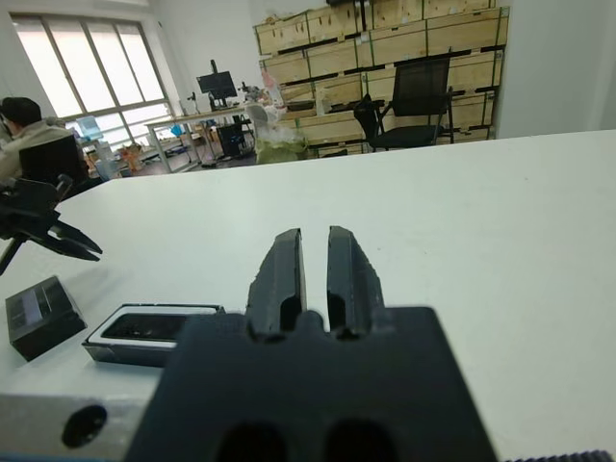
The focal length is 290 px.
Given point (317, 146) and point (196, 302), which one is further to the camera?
point (317, 146)

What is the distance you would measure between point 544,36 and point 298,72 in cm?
191.7

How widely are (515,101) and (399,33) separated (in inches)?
41.40

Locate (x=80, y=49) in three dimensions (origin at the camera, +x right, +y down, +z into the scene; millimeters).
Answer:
(-3014, -2504, 3498)

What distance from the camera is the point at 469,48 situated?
2.17m

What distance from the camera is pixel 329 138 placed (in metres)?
2.65

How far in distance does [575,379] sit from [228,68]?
15.280 feet

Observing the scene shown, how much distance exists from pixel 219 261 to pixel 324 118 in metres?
2.52

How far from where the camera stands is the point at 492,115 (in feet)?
7.64

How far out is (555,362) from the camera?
0.17m

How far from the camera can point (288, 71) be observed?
2.69m

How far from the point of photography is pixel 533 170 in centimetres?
42.7

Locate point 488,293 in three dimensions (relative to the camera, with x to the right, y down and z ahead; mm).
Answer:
(139, 38, 232)

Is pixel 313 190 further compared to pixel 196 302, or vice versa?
pixel 313 190

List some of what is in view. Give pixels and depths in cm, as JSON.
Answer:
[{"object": "lid", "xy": [38, 313], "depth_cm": 26.4}, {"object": "box", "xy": [144, 337], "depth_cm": 22.0}, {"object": "person", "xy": [28, 130], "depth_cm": 173.3}, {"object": "office chair", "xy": [414, 101], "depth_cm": 218.9}]

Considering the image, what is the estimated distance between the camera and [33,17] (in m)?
2.94

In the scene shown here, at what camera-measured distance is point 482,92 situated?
227.5 cm

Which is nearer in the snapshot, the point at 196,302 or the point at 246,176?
the point at 196,302
